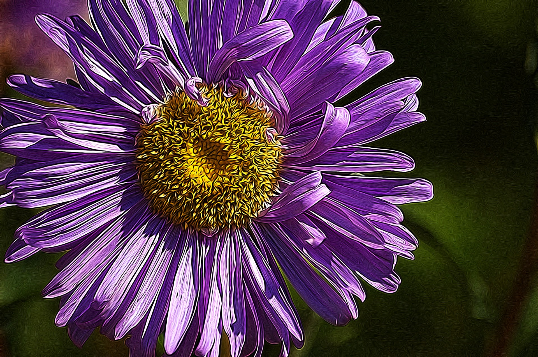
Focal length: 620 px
What's the distance to the flower disc florets near (x=210, y=159) from the camera position? Don't use digits.
Seven centimetres
